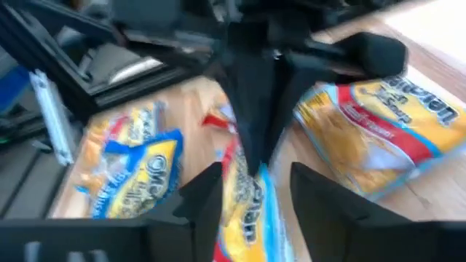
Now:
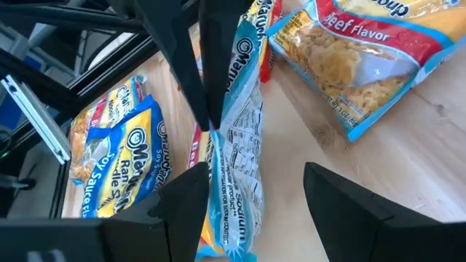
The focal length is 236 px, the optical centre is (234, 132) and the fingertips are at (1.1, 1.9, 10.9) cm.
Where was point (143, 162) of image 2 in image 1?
[158, 188]
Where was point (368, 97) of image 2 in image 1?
[370, 181]
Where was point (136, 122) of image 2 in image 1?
[160, 149]
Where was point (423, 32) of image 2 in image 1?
[421, 141]
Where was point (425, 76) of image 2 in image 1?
[418, 175]
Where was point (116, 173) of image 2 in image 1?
[130, 192]
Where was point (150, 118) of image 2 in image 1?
[174, 150]
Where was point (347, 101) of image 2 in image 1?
[353, 179]
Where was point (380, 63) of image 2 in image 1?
[384, 156]
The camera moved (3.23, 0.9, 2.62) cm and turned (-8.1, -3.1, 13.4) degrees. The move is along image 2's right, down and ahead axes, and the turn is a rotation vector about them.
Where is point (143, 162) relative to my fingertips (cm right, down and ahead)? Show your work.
Match in image 1: (158, 188)
Lens distortion: small
Corrected for the turn = (158, 188) rotated by (8.1, 3.1, -13.4) degrees = (184, 167)
Disparity in x = 184 − 143 = 41 px
Pixels from centre = 184 − 234 = -50 px
Depth = (focal length × move right − pixels from centre × move ahead) / disparity = (236 × 3.23 − (-50) × 2.62) / 41 = (762.28 − (-131)) / 41 = 893.28 / 41 = 21.8 cm
Right of the camera = (x − centre x) × depth / focal length = (143 − 234) × 21.8 / 236 = -8.4 cm
Down from the camera = (y − centre y) × depth / focal length = (162 − 132) × 21.8 / 236 = 2.8 cm
From the fingertips = (right, down, depth) − fingertips = (-8.4, 2.8, 21.8) − (1.1, 1.9, 10.9) = (-9.5, 0.9, 10.9) cm
Between the fingers? no
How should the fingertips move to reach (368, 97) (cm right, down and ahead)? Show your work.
Match in image 1: (370, 181)
Lens distortion: small
Corrected for the turn = (370, 181) rotated by (8.1, 3.1, -13.4) degrees = (390, 113)
Disparity in x = 390 − 368 = 22 px
Pixels from centre = 390 − 234 = 156 px
Depth = (focal length × move right − pixels from centre × move ahead) / disparity = (236 × 3.23 − 156 × 2.62) / 22 = (762.28 − 408.72) / 22 = 353.56 / 22 = 16.1 cm
Right of the camera = (x − centre x) × depth / focal length = (368 − 234) × 16.1 / 236 = 9.1 cm
Down from the camera = (y − centre y) × depth / focal length = (97 − 132) × 16.1 / 236 = -2.4 cm
From the fingertips = (right, down, depth) − fingertips = (9.1, -2.4, 16.1) − (1.1, 1.9, 10.9) = (8.0, -4.3, 5.2) cm
Between the fingers? no
